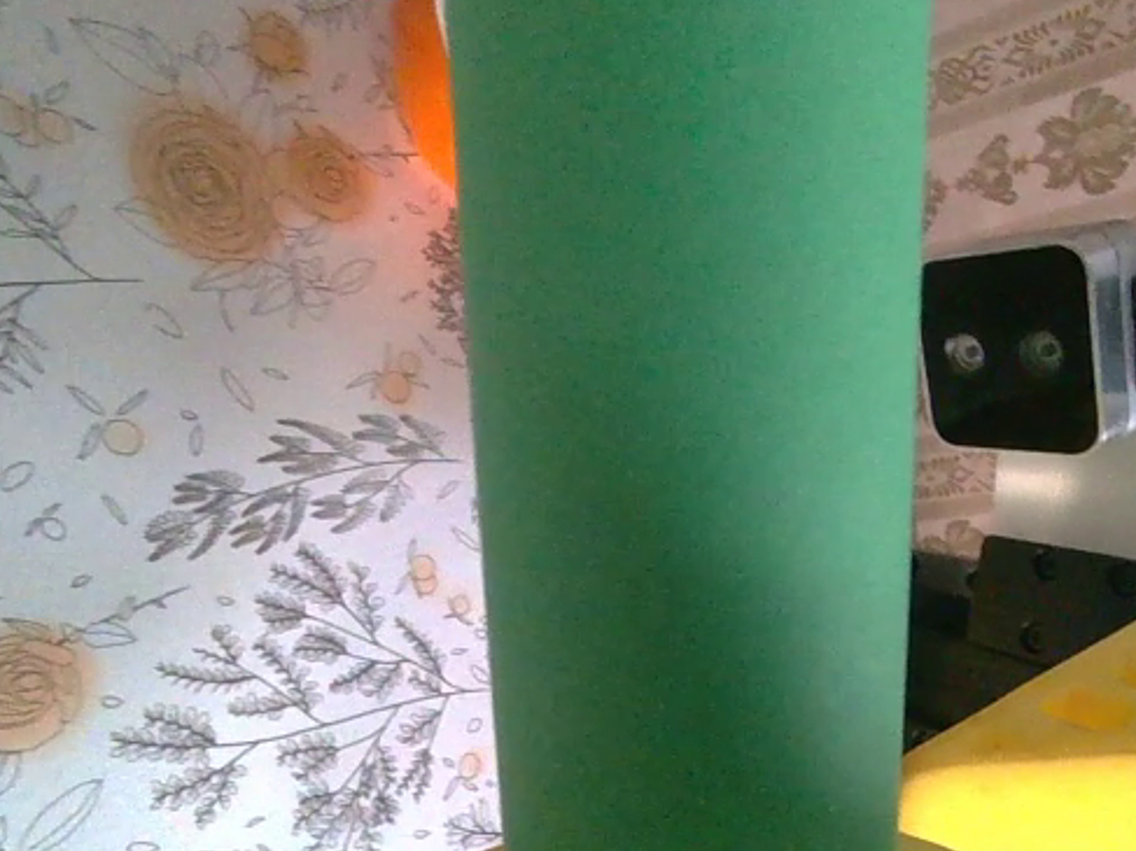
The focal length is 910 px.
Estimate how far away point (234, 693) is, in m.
0.24
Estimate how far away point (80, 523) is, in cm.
21.6
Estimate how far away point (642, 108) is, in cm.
4.4
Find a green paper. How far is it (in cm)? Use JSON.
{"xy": [691, 159], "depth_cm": 4.5}
